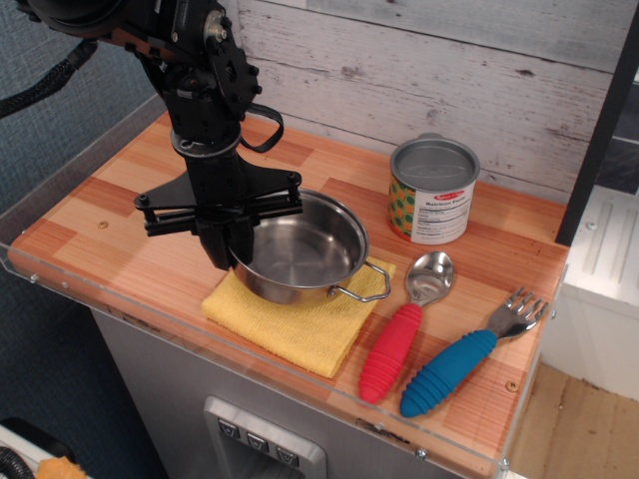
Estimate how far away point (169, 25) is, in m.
0.258
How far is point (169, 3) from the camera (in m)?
0.258
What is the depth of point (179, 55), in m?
0.276
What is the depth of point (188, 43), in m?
0.272
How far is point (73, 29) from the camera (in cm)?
22.1
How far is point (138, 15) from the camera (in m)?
0.243
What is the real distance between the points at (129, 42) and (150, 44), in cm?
1.2
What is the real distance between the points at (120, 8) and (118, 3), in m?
0.002
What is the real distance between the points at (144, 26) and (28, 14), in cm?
4.4
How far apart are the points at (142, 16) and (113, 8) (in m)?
0.026
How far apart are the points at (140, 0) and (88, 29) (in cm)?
3.2
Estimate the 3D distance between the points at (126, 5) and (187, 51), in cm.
5.8
